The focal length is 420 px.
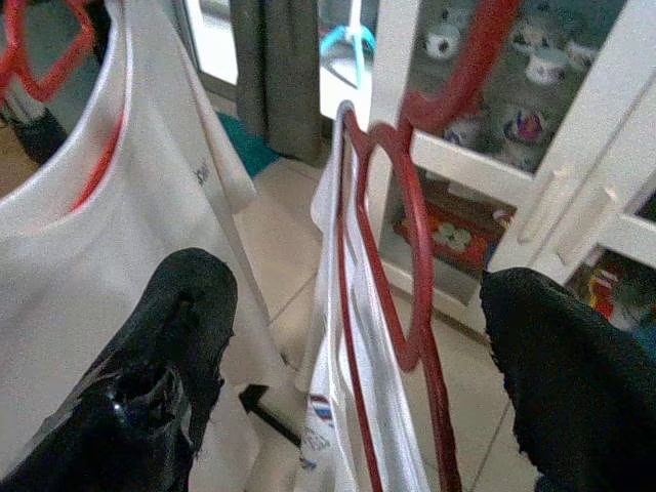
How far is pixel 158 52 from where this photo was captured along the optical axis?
32.1 centimetres

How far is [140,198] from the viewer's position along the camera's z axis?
286 millimetres

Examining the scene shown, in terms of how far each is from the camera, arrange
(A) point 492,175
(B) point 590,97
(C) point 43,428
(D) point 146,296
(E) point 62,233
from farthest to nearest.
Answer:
(A) point 492,175, (B) point 590,97, (E) point 62,233, (D) point 146,296, (C) point 43,428

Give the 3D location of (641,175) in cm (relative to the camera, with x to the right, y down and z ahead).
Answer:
(40.4, -8.8, 54.2)

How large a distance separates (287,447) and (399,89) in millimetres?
712

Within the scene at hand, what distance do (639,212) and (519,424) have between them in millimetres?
653

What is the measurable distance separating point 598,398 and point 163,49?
360mm

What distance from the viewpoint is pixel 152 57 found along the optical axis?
0.311m

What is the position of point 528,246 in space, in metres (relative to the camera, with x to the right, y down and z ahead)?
(0.341, 0.006, 0.716)

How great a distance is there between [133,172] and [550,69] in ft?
1.980

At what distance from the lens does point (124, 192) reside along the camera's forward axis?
0.882 feet

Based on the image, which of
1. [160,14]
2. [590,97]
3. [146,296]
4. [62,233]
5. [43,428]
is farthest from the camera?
[590,97]

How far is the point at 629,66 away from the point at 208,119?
46.7 cm

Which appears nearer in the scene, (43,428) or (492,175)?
(43,428)

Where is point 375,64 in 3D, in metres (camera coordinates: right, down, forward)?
(0.073, -0.285, 0.663)

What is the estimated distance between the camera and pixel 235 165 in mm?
460

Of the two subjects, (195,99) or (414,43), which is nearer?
(195,99)

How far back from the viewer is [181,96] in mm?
356

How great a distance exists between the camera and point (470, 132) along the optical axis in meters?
0.760

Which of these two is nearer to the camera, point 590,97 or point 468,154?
point 590,97

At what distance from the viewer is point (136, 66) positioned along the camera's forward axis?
0.285 m

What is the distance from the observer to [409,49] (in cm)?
62.0

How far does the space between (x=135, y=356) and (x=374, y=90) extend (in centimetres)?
69.6
